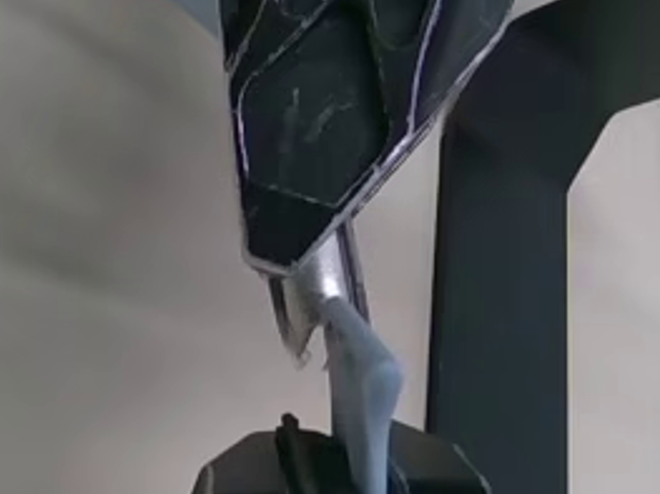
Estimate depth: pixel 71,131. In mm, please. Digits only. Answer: 169
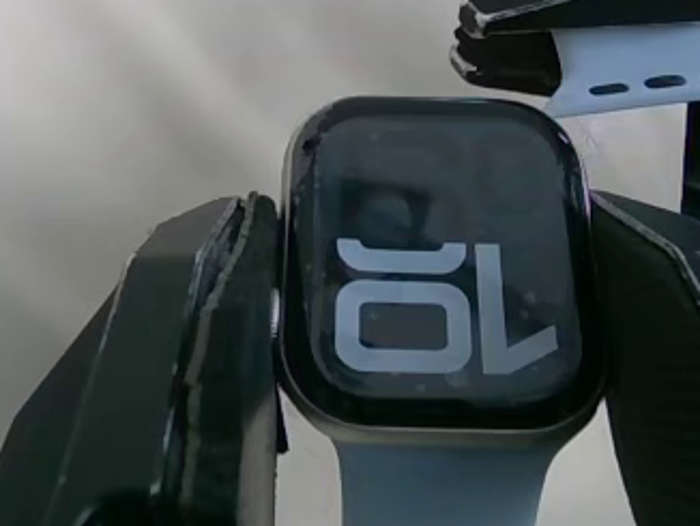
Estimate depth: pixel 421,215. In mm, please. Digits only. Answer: 92
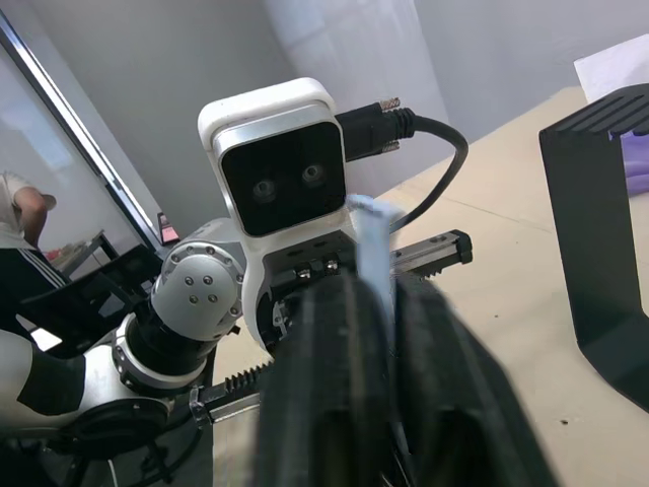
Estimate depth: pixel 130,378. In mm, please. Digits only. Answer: 265
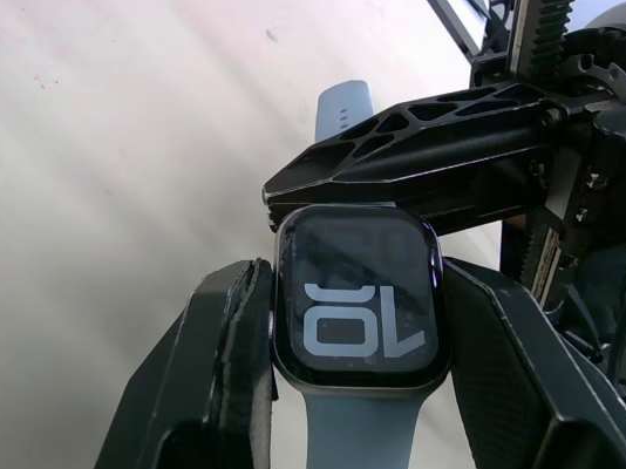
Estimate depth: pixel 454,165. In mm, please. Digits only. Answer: 105
